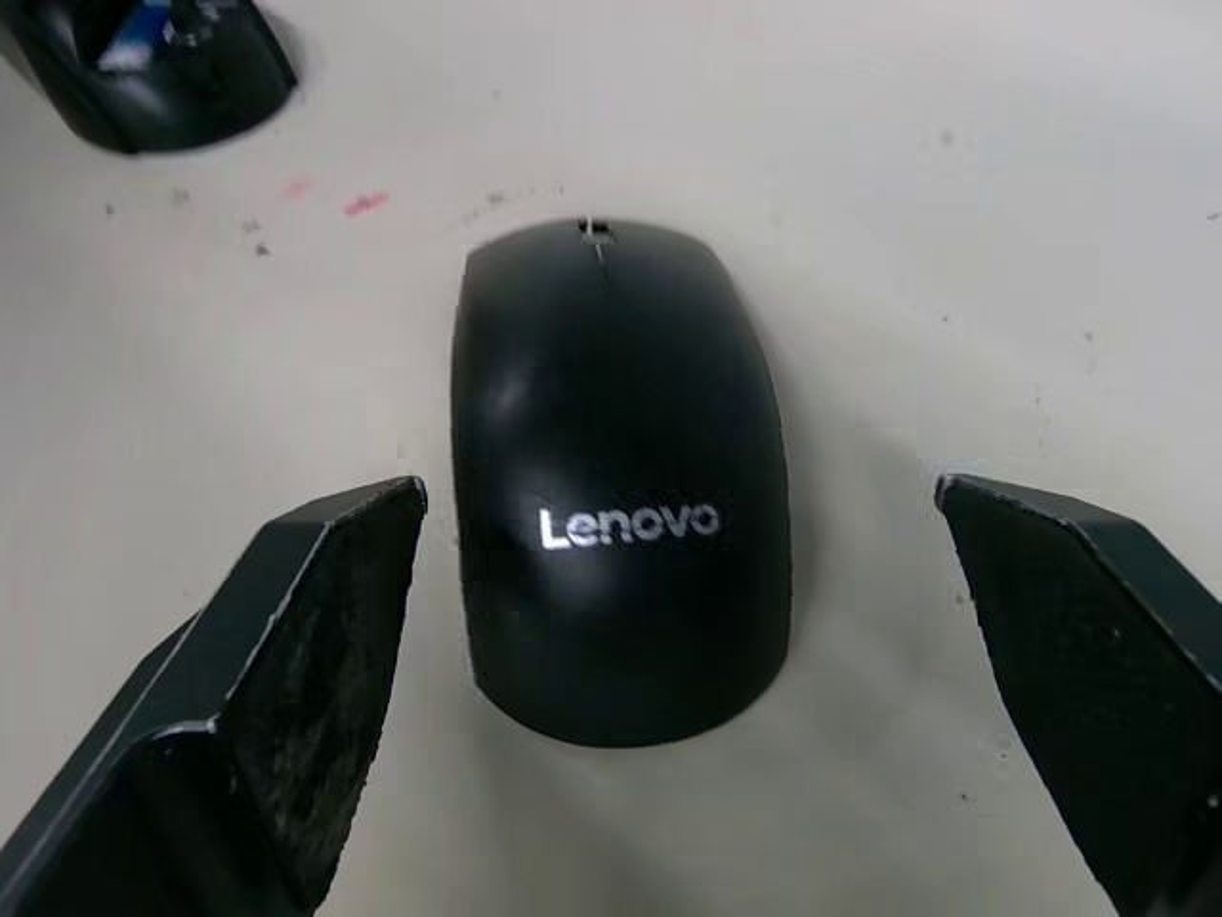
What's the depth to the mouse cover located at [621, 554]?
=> ~10.5 cm
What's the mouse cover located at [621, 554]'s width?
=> ~5.3 cm
